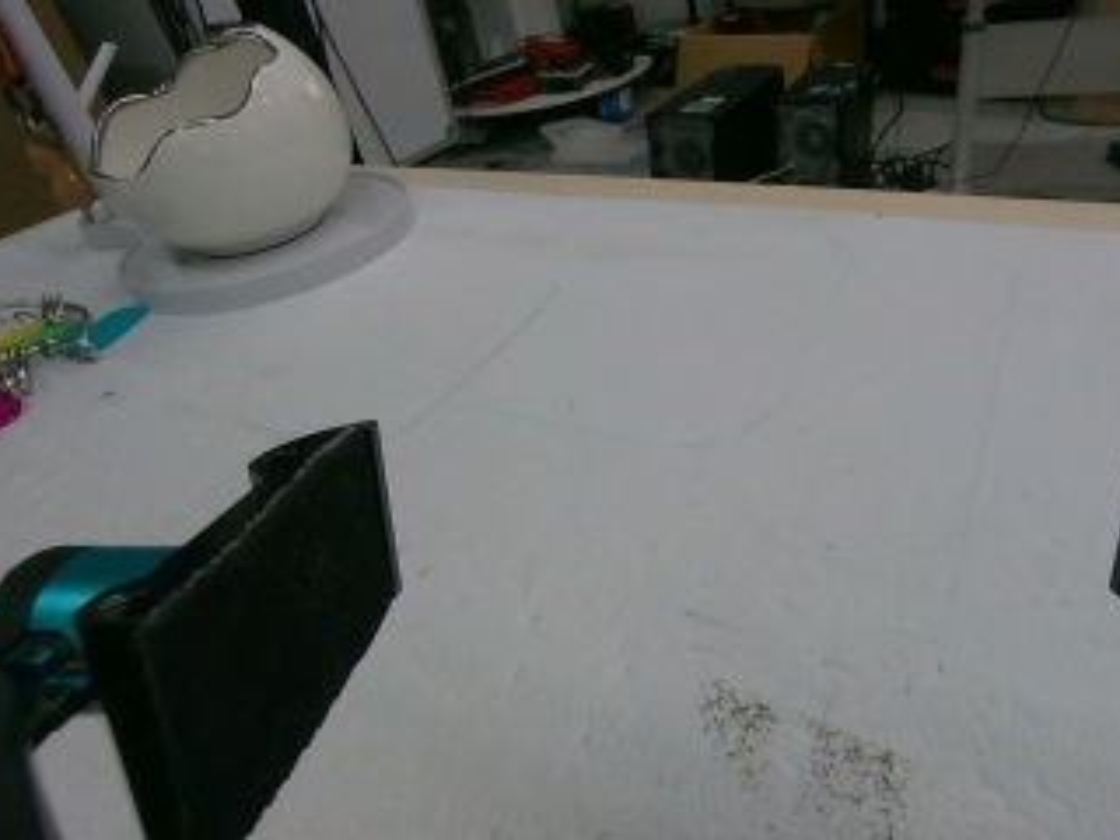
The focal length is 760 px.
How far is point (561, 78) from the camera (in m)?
2.766
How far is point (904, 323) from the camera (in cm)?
31.1
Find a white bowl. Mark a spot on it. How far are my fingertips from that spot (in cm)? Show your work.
Where the fingertips would meet: at (731, 463), depth ≈ 11.2 cm
White bowl: at (222, 155), depth ≈ 37.4 cm
Ahead = object depth − fingertip depth = 37.4 − 11.2 = 26.2 cm
Right of the fingertips ≈ -23.1 cm
Down from the fingertips ≈ -13.7 cm
Total distance = √(ahead² + right² + down²) = √(26.2² + (-23.1)² + (-13.7)²) = 37.5 cm
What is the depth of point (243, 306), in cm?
40.4
